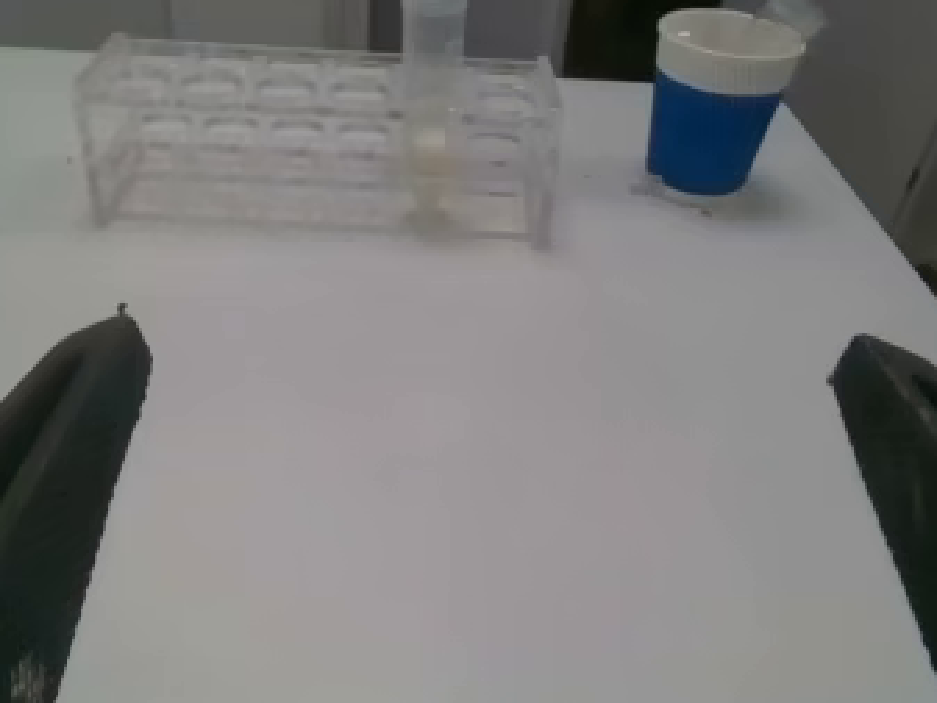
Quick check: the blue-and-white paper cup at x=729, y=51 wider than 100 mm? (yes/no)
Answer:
no
